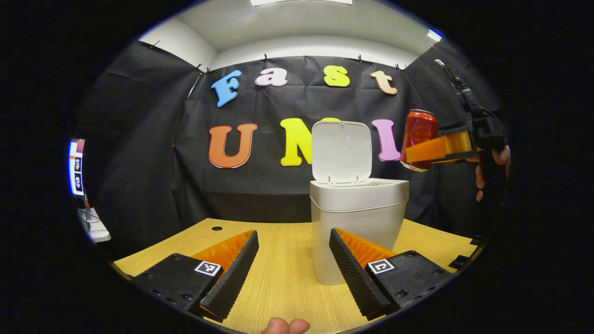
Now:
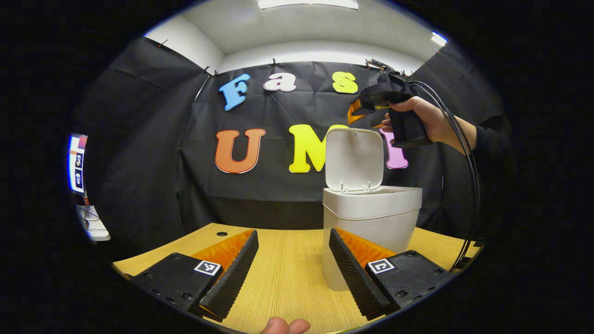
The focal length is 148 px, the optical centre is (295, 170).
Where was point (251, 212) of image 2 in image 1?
[244, 206]
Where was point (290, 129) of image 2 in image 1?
[282, 123]
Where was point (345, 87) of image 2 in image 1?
[337, 80]
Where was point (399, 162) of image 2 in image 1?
[391, 154]
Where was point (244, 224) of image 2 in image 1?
[238, 218]
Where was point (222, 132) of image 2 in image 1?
[215, 128]
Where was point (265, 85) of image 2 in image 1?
[257, 80]
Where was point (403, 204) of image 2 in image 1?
[391, 196]
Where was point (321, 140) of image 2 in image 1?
[311, 133]
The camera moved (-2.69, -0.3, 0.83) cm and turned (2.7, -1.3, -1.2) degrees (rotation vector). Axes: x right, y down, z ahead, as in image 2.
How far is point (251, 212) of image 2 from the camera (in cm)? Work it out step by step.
In image 1: (244, 206)
Lens distortion: too large to triangulate
Depth by eye ≈ 75.8 cm
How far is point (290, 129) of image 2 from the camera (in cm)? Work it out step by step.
In image 1: (282, 123)
Lens distortion: too large to triangulate
Depth by eye ≈ 82.3 cm
